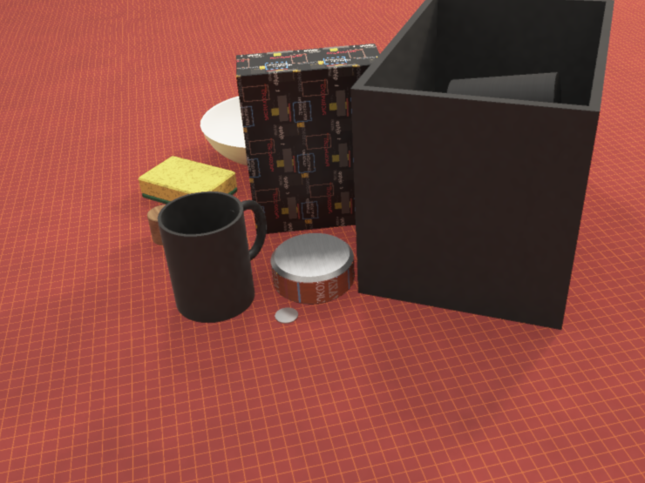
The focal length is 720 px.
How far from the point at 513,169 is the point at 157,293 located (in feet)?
1.253

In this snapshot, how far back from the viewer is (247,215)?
86.9 centimetres

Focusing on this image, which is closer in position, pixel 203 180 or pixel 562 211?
pixel 562 211

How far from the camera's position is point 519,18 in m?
0.813

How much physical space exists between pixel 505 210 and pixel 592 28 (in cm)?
30.3

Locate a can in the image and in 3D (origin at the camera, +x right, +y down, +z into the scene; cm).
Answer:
[313, 268], at (-0.9, 2.7, 71.3)

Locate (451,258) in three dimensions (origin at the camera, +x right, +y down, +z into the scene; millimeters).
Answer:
(120, 15, 669)

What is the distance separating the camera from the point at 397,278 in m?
0.704

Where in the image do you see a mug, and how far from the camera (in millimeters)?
(212, 257), 665 millimeters

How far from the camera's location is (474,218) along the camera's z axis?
636 millimetres

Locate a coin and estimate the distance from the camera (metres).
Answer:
[286, 315], 0.707 metres

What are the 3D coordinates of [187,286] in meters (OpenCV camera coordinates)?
(-0.128, 0.043, 0.686)

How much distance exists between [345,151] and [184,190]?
21.4 centimetres

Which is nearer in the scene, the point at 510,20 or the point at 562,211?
the point at 562,211

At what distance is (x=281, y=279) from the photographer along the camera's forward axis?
71.5cm

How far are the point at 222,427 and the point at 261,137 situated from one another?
1.030ft

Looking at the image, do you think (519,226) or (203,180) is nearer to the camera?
(519,226)

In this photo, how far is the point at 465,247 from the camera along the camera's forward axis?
2.154 feet

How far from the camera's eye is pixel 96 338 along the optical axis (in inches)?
27.44

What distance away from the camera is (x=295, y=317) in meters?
0.704

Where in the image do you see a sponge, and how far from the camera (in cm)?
[185,180], 89.0 cm
